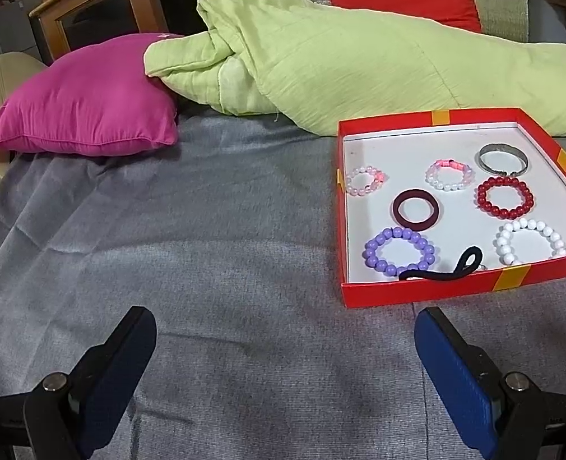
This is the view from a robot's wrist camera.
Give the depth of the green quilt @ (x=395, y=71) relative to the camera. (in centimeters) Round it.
About 40 cm
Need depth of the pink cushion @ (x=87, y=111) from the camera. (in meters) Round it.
About 0.47 m
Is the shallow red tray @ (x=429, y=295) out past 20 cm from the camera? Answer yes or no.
Yes
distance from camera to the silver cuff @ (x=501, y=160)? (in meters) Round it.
About 0.34 m
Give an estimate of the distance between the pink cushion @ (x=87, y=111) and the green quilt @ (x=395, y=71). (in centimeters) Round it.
About 47 cm
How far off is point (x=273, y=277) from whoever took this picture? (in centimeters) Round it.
About 30 cm
